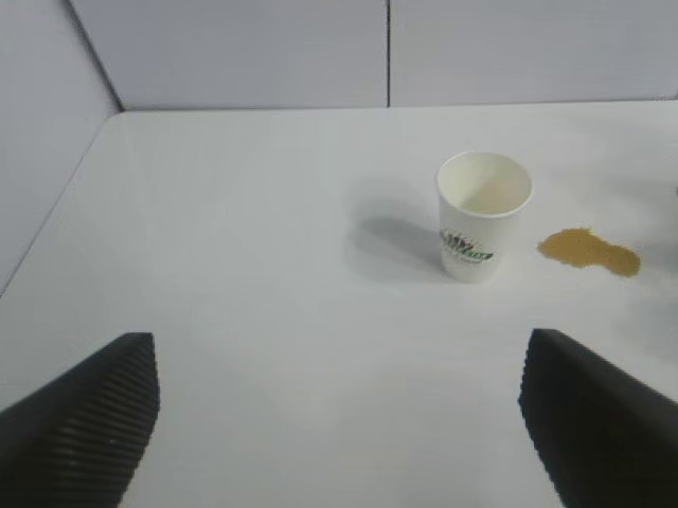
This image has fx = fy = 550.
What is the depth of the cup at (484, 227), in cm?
54.6
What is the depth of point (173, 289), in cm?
57.6
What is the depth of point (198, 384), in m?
0.50
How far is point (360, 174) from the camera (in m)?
0.68
